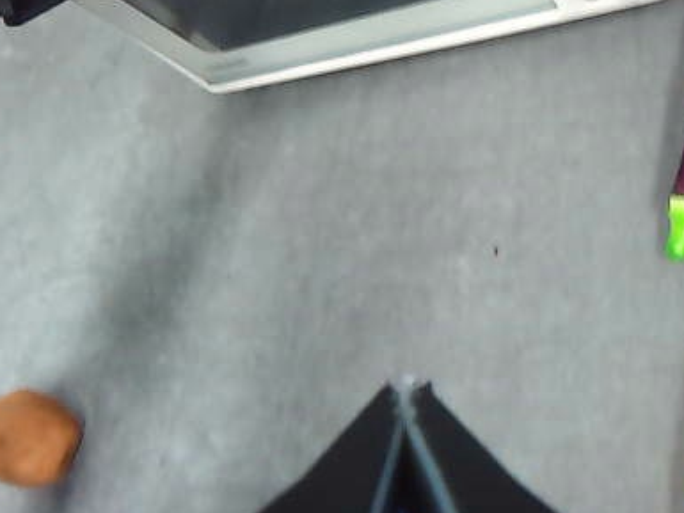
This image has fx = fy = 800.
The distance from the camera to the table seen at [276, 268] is 56.7 centimetres.
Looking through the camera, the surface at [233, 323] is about 57.3 centimetres away.
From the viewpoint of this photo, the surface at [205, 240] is 62.2 centimetres away.
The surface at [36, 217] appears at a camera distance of 77.1 centimetres.
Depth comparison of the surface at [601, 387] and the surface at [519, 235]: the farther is the surface at [519, 235].
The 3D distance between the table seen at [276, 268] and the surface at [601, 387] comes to 25.1 centimetres.
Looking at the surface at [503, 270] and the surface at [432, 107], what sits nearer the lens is the surface at [503, 270].
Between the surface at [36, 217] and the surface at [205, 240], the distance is 23.3 centimetres.
